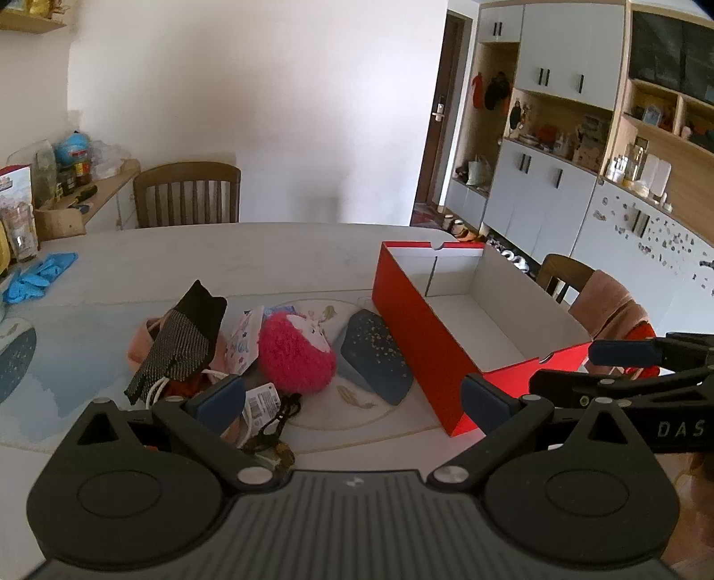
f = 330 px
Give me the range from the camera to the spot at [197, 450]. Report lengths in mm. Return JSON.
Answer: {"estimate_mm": 65}
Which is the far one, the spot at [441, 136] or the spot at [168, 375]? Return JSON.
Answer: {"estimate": "spot at [441, 136]"}
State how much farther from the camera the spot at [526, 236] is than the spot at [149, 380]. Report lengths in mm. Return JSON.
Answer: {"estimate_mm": 2019}
